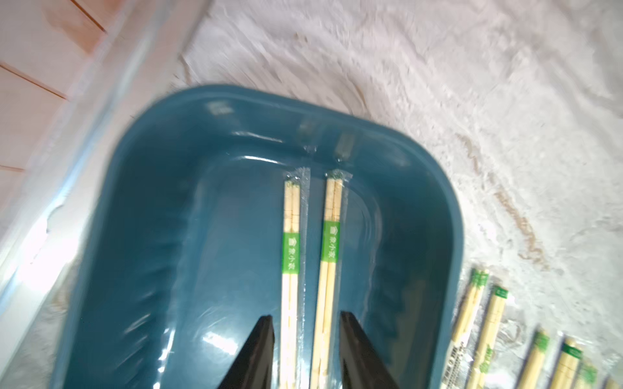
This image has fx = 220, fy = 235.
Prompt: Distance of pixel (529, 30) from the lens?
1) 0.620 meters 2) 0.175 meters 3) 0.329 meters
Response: 2

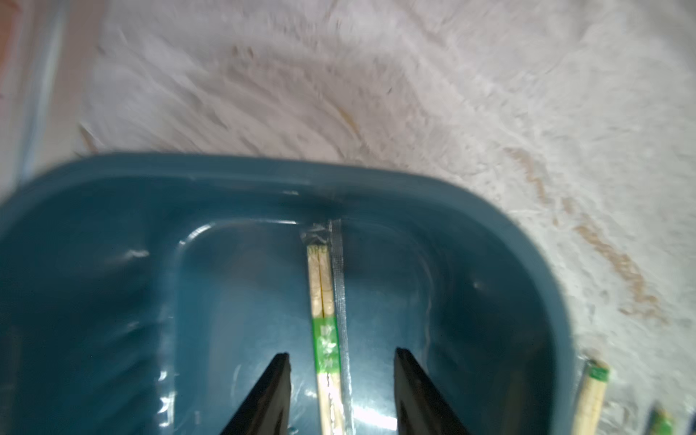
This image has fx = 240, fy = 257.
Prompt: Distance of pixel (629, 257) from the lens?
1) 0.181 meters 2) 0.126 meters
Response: 2

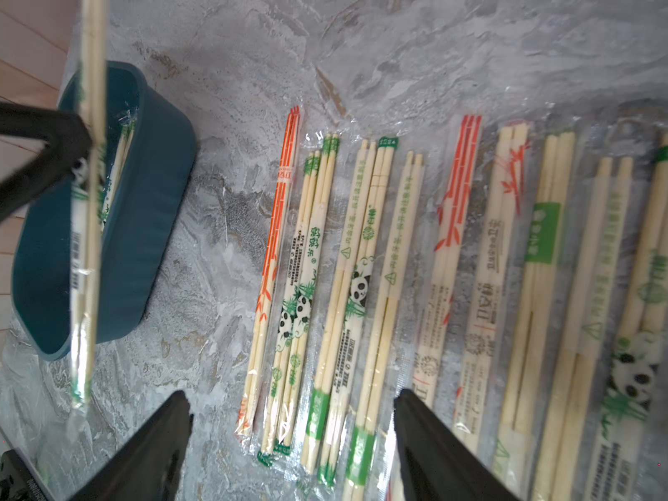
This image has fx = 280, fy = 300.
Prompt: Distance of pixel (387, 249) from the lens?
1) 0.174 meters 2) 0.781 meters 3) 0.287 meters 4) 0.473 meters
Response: 1

